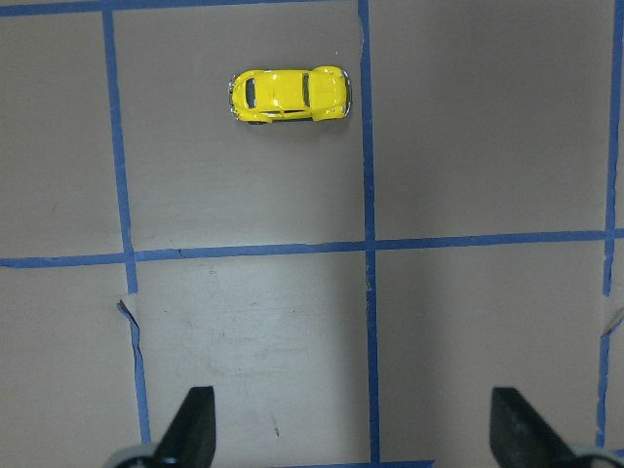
Question: Is the yellow beetle car inside 50 cm of the manipulator's finger tips?
[A] No
[B] Yes
Answer: [B]

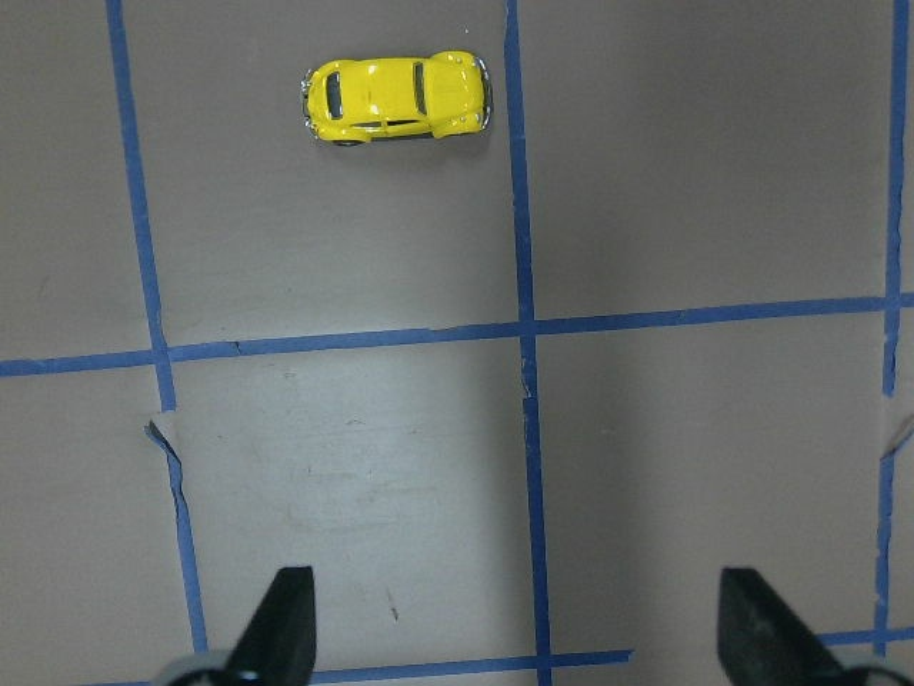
Question: Is the yellow beetle car inside 15 cm of the manipulator's finger tips?
[A] No
[B] Yes
Answer: [A]

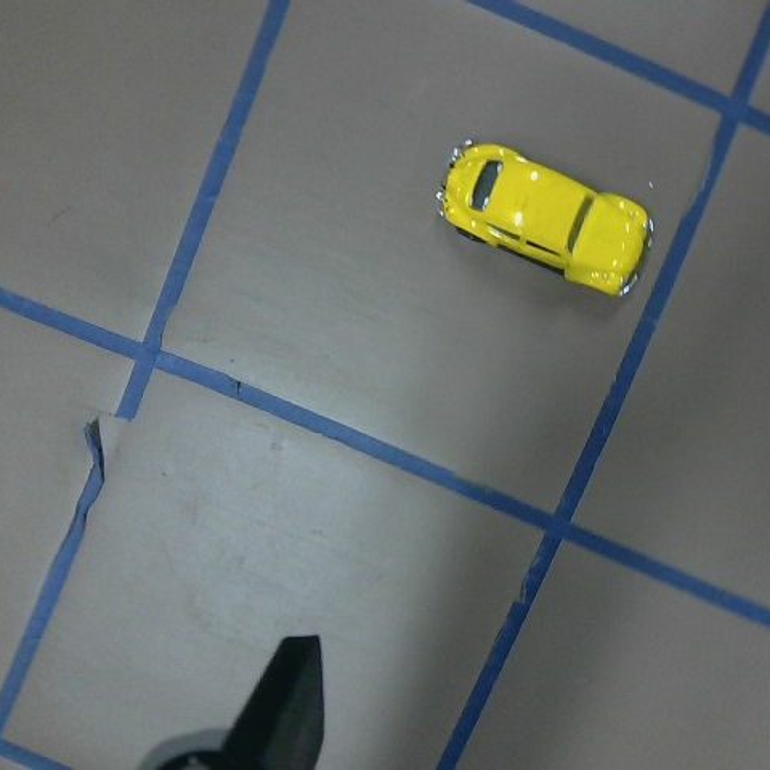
Question: Is the yellow beetle car inside 50 cm of the manipulator's finger tips?
[A] No
[B] Yes
Answer: [B]

